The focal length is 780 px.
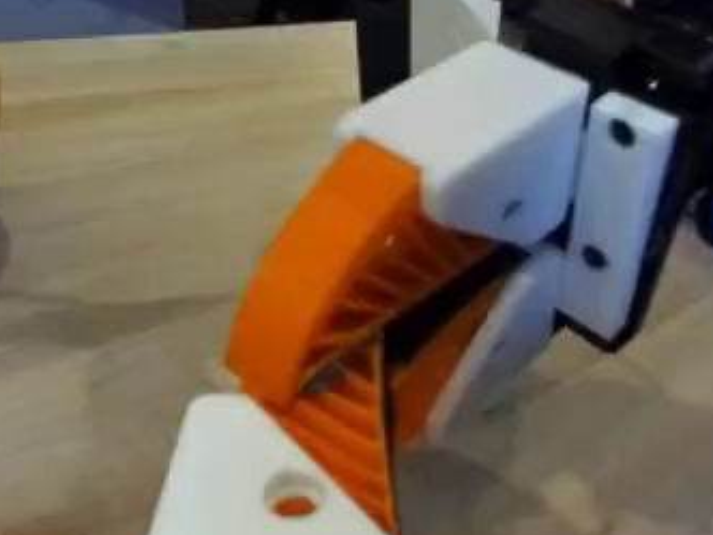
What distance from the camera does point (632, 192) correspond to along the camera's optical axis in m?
0.18

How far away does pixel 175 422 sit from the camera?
0.35 m

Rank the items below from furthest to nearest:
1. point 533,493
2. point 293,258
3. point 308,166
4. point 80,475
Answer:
point 308,166 > point 533,493 > point 80,475 > point 293,258

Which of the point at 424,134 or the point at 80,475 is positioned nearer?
the point at 424,134

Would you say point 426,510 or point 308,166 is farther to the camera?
point 308,166

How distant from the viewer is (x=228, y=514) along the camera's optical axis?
0.11m

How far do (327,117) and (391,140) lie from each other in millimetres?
478

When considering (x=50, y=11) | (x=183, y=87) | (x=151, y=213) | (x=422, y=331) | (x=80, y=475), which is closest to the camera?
(x=422, y=331)

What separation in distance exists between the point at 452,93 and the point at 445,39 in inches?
4.27

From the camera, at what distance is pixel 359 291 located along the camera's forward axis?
0.488 ft

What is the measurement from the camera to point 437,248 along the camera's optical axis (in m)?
0.16

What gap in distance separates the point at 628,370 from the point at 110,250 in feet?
1.00

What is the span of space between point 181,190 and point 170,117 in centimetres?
9.3

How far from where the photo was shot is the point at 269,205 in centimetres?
50.9

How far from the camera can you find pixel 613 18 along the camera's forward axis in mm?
187

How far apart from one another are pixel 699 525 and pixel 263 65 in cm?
49.1

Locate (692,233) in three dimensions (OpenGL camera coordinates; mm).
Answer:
(271, 28, -619)

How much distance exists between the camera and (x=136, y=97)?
0.58 meters

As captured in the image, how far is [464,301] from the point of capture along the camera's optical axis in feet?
0.64

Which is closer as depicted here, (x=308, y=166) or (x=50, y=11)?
(x=308, y=166)

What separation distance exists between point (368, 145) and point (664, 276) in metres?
0.46

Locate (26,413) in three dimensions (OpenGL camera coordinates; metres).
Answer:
(-0.140, -0.062, -0.337)

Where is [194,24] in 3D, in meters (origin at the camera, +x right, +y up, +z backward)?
(-0.577, 0.867, -2.886)
